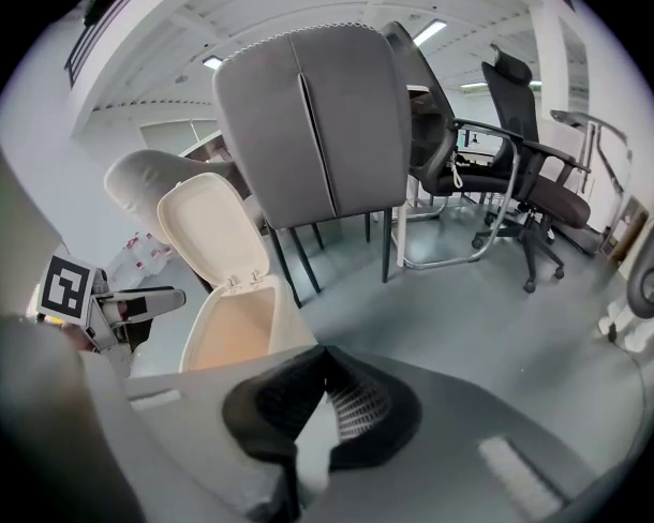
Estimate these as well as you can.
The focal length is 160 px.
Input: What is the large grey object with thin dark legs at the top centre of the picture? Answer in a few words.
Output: A grey chair, seen from behind
Input: How much distance separates the camera from the point at x=360, y=235, in millimeters? Roughly is fine. Format: JSON
Output: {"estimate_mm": 1069}
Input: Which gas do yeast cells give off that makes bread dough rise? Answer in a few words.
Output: Carbon dioxide
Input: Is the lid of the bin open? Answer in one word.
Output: Yes
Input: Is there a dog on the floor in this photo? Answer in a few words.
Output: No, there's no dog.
Input: Find the depth of the bin at x=235, y=326. Report lengths in millimeters. Roughly is fine. Format: JSON
Output: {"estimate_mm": 374}
